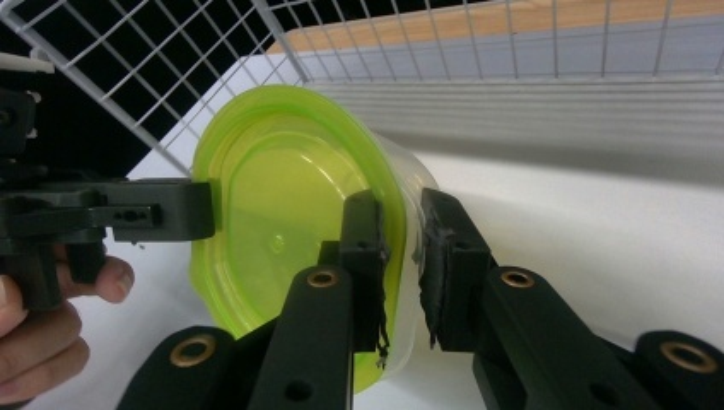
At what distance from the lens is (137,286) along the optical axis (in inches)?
12.31

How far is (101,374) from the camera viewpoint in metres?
0.266

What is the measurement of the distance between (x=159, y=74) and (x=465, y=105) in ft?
1.773

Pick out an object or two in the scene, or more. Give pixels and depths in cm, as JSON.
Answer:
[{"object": "lid", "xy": [275, 205], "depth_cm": 13.6}]

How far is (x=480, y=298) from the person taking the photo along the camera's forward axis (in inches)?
2.95

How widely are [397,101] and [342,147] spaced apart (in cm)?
19.2

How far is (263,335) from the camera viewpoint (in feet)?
0.215

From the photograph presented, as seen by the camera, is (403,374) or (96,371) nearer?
(403,374)

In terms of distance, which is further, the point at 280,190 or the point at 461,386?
the point at 461,386

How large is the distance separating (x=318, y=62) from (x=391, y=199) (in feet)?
1.099

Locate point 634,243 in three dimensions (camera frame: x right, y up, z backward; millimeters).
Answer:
(119, -17, -161)

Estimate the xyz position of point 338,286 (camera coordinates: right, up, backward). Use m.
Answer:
(-0.004, -0.015, -0.069)

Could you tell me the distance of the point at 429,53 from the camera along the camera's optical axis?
0.321 meters

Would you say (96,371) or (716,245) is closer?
(716,245)

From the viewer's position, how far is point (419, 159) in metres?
0.245

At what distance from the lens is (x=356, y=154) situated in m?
0.110

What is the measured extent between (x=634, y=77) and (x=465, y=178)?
0.113 metres

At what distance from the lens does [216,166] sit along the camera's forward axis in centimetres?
15.5
